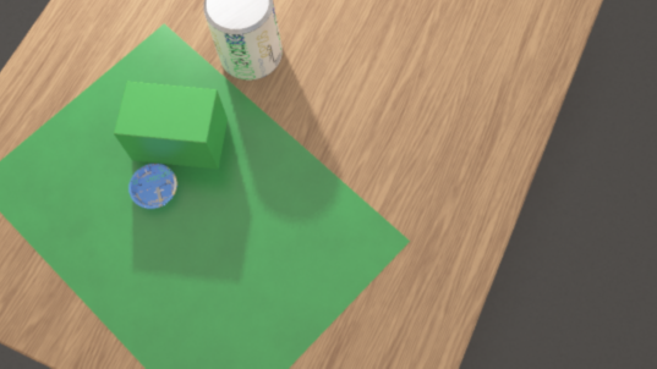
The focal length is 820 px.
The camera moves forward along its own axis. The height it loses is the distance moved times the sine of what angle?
69 deg

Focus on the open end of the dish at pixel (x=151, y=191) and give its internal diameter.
47 millimeters

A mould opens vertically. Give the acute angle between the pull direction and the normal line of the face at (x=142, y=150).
90 deg

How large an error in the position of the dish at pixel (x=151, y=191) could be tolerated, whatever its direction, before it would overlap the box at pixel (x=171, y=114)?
5 millimeters

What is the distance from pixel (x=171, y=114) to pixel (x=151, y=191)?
98 millimeters

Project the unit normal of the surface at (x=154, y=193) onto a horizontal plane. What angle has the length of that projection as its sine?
0 deg

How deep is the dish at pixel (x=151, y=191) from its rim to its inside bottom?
9 millimeters

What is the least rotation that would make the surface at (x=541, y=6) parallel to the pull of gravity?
90 deg

